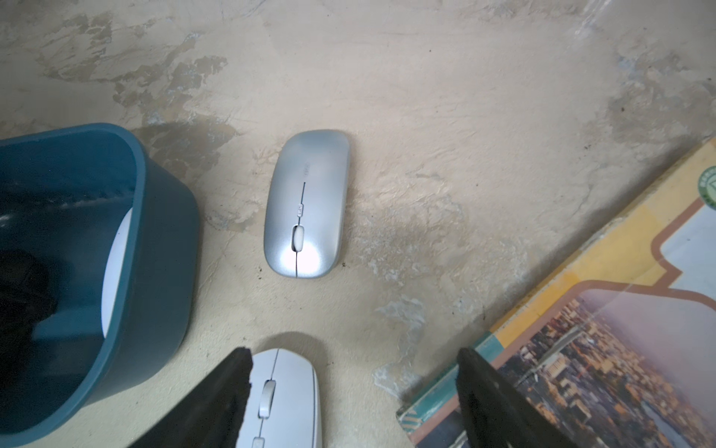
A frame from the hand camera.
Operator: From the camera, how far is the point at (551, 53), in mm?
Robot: around 212 mm
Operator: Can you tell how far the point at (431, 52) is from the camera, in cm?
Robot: around 22.9 cm
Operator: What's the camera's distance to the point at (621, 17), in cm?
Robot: around 21.3 cm
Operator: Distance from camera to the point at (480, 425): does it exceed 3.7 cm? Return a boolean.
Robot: true
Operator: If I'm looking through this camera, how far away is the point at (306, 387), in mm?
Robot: around 147 mm
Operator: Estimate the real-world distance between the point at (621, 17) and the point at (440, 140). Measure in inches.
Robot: around 7.4 in
